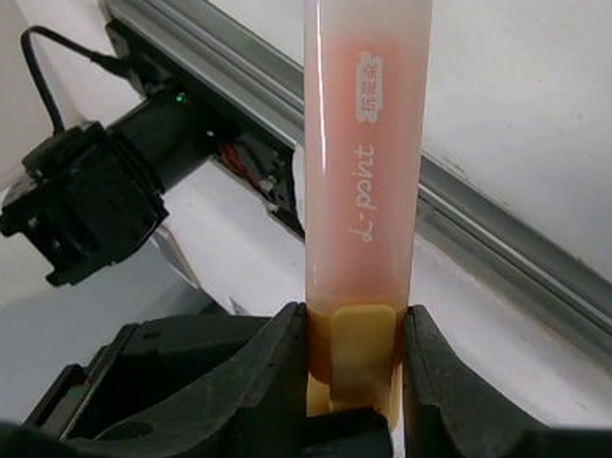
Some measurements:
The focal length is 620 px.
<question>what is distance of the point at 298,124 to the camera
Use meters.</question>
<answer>It's roughly 0.395 meters from the lens.</answer>
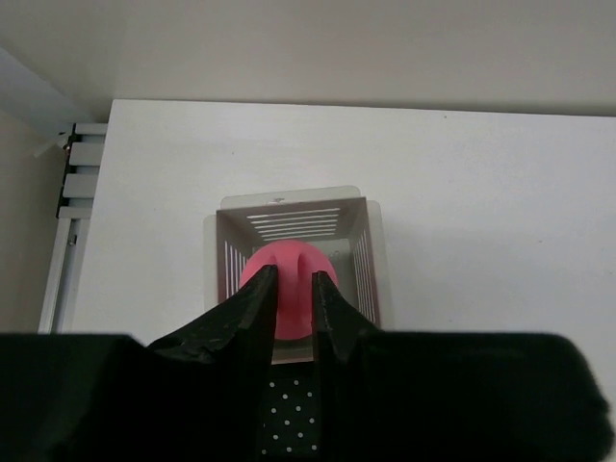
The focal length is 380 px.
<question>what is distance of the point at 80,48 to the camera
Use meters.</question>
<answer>It's roughly 0.259 meters from the lens.</answer>
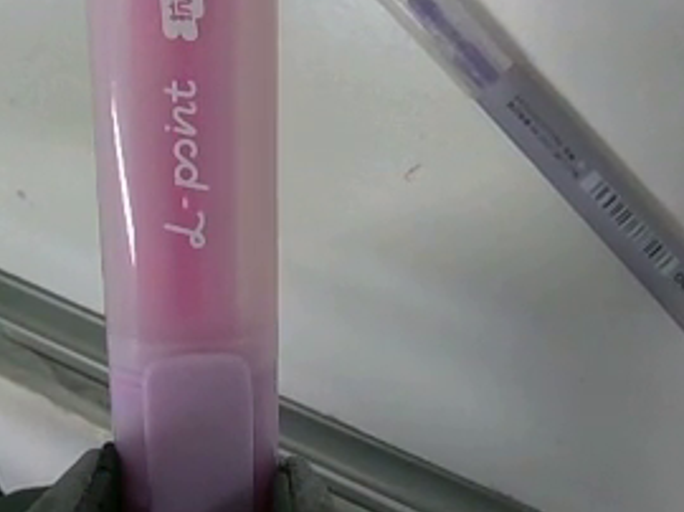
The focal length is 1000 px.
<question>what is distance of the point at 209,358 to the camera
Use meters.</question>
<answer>It's roughly 0.128 meters from the lens.</answer>
